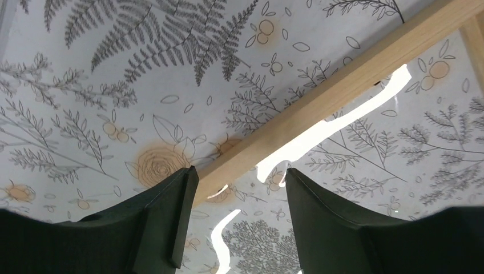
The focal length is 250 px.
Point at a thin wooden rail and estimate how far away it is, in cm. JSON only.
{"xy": [442, 17], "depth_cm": 13.5}
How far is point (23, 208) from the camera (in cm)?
19.9
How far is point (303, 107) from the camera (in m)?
0.160
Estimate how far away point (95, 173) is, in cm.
18.7
